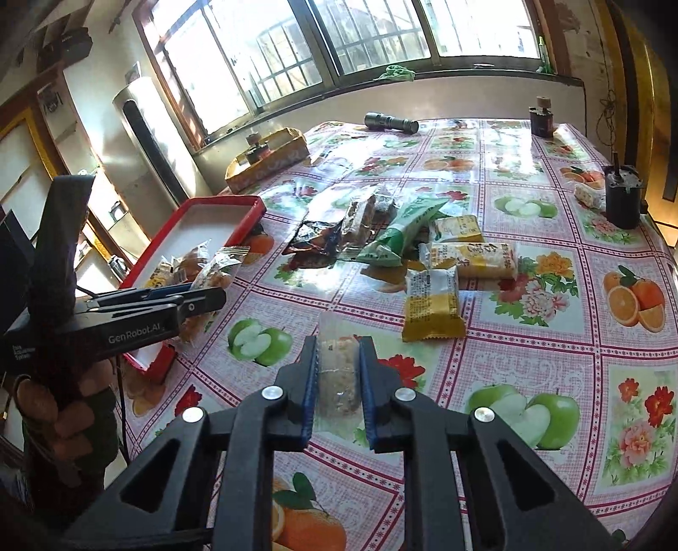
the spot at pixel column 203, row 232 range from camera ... 38.5 centimeters.
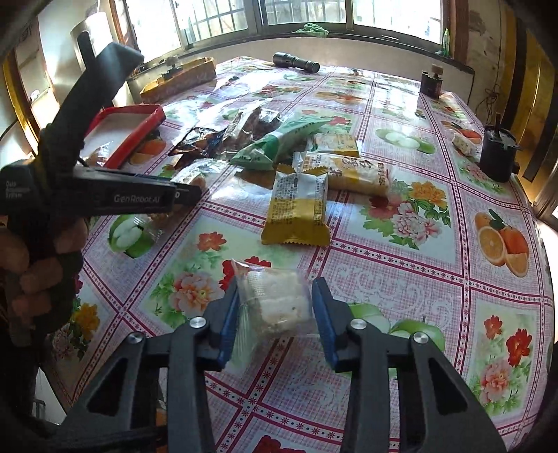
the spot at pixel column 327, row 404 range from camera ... 8.7 centimeters.
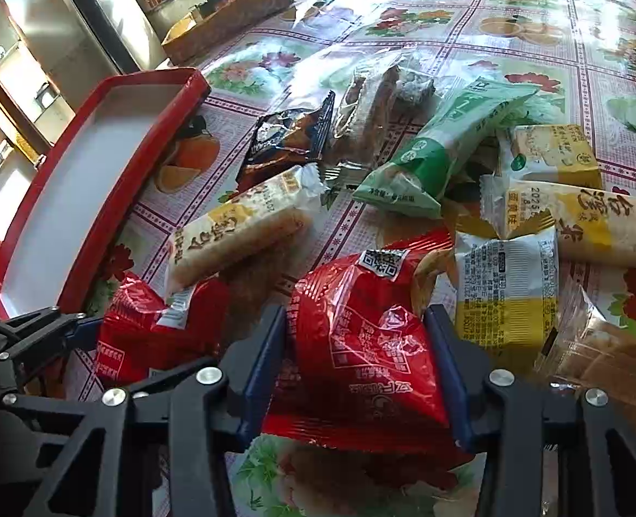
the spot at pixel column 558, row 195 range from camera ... 11.8 centimeters.
